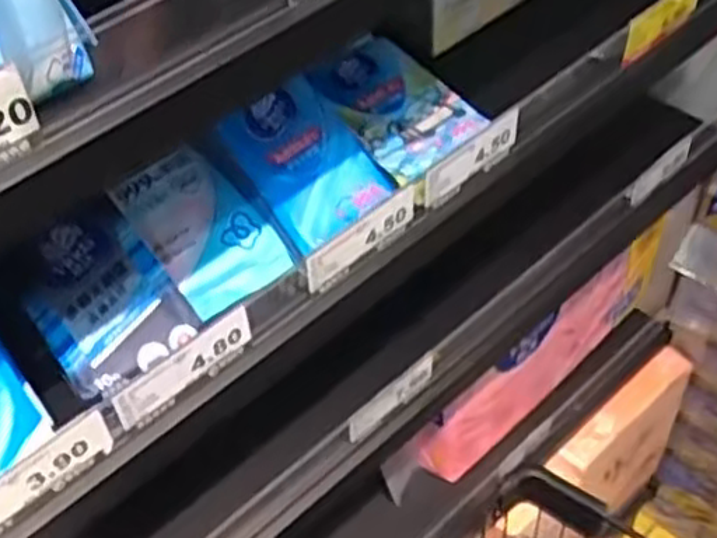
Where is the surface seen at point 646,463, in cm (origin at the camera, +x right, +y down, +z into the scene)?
(40.5, 27.3, 128.4)

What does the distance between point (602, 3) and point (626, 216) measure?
0.195m

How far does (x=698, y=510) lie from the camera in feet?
4.740

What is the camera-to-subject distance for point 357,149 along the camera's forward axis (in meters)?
0.588

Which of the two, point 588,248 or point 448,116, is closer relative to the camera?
point 448,116

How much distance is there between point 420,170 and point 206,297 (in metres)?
0.165

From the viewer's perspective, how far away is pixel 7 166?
0.351 m

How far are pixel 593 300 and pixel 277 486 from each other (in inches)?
20.09

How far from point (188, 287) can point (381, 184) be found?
0.142 metres

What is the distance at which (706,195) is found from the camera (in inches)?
40.33

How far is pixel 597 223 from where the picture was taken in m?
0.827

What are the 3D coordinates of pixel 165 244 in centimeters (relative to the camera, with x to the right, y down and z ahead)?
(-11.9, -1.5, 55.0)

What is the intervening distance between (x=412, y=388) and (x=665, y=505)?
95.7 centimetres

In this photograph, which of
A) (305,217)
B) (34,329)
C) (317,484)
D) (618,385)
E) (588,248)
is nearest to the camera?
(34,329)

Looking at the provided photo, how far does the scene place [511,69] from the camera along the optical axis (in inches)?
30.17

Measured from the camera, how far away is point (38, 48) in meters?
0.345

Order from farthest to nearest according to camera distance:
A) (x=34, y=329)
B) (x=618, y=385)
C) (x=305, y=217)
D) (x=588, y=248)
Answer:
(x=618, y=385), (x=588, y=248), (x=305, y=217), (x=34, y=329)

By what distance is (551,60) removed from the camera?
792 millimetres

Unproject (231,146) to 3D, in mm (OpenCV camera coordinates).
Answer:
(-78, -76, 551)

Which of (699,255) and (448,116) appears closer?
(448,116)

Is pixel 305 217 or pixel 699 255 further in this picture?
pixel 699 255

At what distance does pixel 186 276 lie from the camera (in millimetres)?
545

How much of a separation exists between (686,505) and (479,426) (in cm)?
61.7
